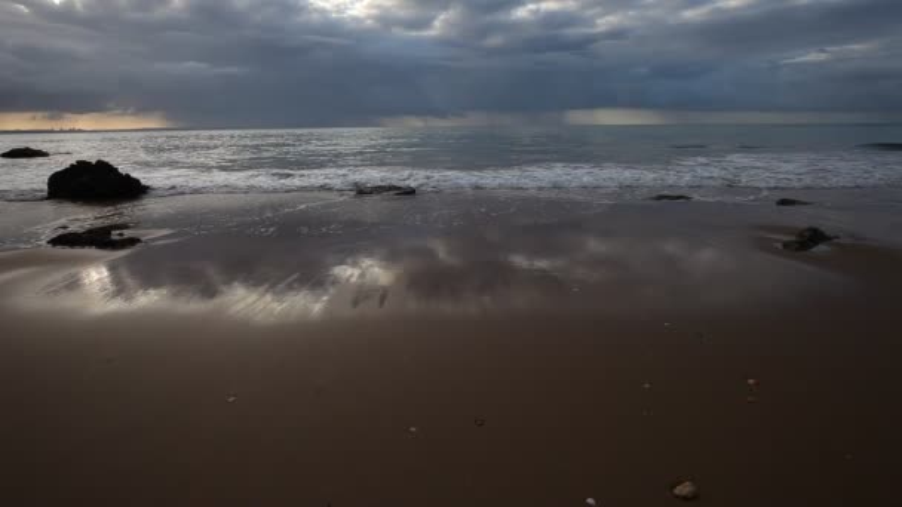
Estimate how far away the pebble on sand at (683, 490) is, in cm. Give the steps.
Opposite edges: (671, 490), (698, 490)
True size ≈ 18.8 cm
Size in the image = 698 − 671 = 27 px
Focal length ≈ 430 px
Depth = focal length × true size / size in the image = 430 × 18.8 / 27 = 299.4 cm
